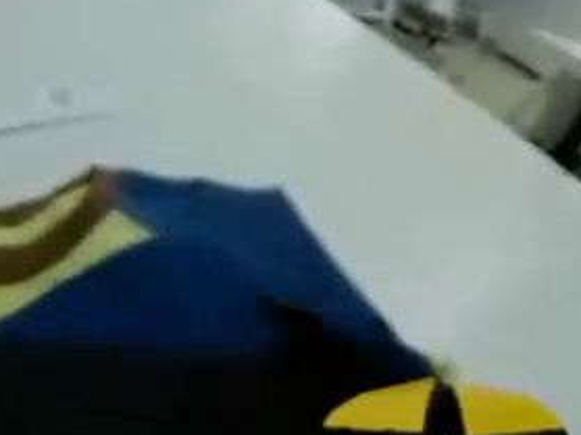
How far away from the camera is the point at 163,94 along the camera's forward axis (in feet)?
1.103

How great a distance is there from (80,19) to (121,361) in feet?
1.298

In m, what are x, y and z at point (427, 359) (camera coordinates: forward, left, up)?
(0.199, -0.063, -0.069)

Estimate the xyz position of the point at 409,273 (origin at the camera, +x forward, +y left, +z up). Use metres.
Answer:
(0.251, -0.068, -0.033)

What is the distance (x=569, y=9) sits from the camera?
3323mm

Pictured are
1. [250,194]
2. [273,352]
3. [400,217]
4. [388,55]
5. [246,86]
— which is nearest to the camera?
[273,352]

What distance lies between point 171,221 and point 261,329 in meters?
0.077

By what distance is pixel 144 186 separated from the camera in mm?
248

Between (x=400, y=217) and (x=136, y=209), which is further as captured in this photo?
(x=400, y=217)

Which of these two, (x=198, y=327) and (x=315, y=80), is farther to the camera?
(x=315, y=80)

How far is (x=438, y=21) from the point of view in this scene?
289.9 centimetres

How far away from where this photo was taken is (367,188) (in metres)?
0.310

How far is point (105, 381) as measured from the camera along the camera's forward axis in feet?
0.515

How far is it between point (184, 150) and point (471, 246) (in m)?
0.206

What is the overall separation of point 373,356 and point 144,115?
0.756ft

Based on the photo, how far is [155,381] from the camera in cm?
16.4

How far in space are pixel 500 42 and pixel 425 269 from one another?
4.466 metres

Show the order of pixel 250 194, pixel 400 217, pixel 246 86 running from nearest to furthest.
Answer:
pixel 250 194, pixel 400 217, pixel 246 86

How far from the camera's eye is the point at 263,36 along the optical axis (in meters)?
0.494

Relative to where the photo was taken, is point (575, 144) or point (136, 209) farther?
point (575, 144)

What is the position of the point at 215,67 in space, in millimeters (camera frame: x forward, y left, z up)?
(397, 76, 135)

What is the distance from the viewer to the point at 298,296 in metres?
0.211

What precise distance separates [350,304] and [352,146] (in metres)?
0.170
